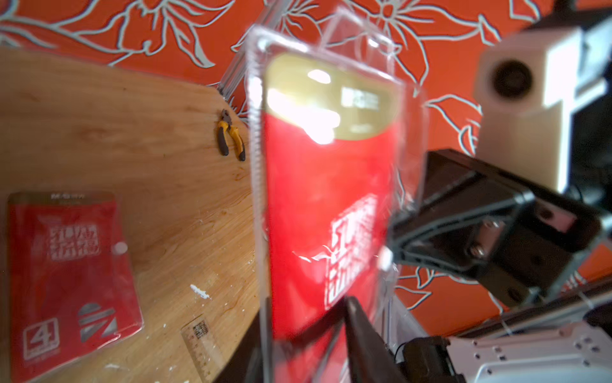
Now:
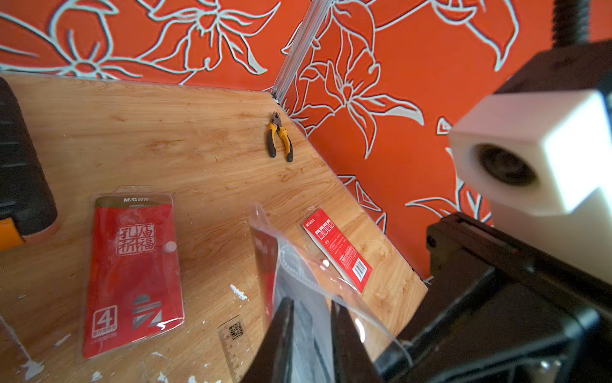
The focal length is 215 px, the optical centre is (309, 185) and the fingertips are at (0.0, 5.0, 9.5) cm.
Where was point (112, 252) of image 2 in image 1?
[40, 258]
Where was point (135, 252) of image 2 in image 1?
[74, 256]
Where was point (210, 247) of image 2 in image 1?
[165, 247]
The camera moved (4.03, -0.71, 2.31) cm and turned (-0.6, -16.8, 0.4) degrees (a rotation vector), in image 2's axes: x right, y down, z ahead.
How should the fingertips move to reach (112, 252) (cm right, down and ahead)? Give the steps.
In image 1: (40, 258)
Lens distortion: small
Corrected for the turn = (40, 258) rotated by (0.6, 16.8, -0.4) degrees = (162, 239)
Shift in x = 162 - 112 = 50 px
Pixels from centre = 162 - 309 = -147 px
Depth = (focal length * move right - pixels from centre * move ahead) / shift = (215 * 4.03 - (-147) * 2.31) / 50 = (866.45 - (-339.57)) / 50 = 1206.02 / 50 = 24.1 cm
Right of the camera ~ -22.2 cm
Down from the camera ~ 7.1 cm
Offset = (right, down, depth) - fingertips = (-22.2, 7.1, 24.1) - (0.0, 5.0, 9.5) = (-22.2, 2.1, 14.6) cm
Would the fingertips close on that exact spot? no
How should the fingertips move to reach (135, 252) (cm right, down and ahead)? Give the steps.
In image 1: (74, 256)
Lens distortion: small
Corrected for the turn = (74, 256) rotated by (0.6, 16.8, -0.4) degrees = (182, 240)
Shift in x = 182 - 135 = 47 px
Pixels from centre = 182 - 309 = -127 px
Depth = (focal length * move right - pixels from centre * move ahead) / shift = (215 * 4.03 - (-127) * 2.31) / 47 = (866.45 - (-293.37)) / 47 = 1159.82 / 47 = 24.7 cm
Right of the camera ~ -20.1 cm
Down from the camera ~ 7.2 cm
Offset = (right, down, depth) - fingertips = (-20.1, 7.2, 24.7) - (0.0, 5.0, 9.5) = (-20.1, 2.2, 15.2) cm
Would the fingertips close on that exact spot? no
